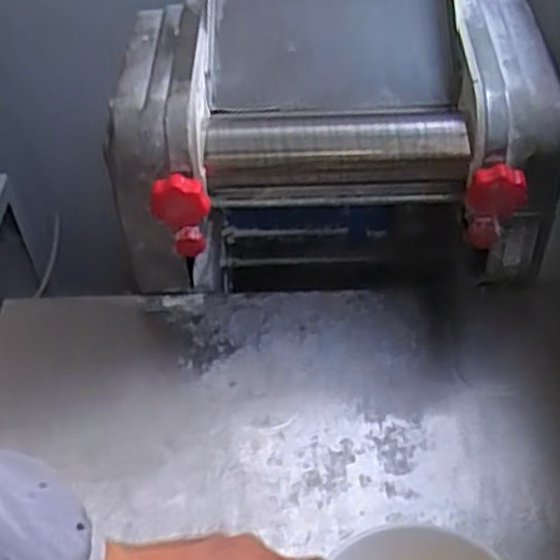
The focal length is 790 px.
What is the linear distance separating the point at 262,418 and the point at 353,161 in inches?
8.90

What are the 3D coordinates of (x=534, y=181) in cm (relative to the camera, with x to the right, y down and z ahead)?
(20.8, -8.0, 63.9)

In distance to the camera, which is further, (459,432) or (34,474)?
(459,432)

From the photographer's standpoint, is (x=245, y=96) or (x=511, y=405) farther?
(x=245, y=96)

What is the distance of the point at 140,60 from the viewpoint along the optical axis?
68.4 cm

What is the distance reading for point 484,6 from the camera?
28.12 inches

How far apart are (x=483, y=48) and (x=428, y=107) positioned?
0.066 meters

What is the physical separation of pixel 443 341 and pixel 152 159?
297 mm

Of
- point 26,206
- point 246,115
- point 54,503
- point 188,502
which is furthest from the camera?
point 26,206

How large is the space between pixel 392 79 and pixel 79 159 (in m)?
0.989

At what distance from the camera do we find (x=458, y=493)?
23.57 inches

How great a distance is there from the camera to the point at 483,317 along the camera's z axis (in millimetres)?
706

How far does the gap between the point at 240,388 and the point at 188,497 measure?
0.348 ft

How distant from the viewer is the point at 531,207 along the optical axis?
658mm

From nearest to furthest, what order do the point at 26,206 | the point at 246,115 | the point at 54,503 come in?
the point at 54,503
the point at 246,115
the point at 26,206

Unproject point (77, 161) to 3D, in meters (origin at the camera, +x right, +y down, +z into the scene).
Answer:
(-0.395, -0.232, 1.563)

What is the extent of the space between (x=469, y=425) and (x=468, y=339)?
0.089 m

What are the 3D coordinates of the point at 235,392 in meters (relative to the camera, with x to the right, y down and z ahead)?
(-0.038, 0.096, 0.668)

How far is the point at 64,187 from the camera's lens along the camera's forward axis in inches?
63.87

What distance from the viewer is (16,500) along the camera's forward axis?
36.5cm

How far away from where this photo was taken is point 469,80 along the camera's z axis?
657 millimetres

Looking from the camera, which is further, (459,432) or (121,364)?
(121,364)

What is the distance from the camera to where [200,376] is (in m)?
0.687
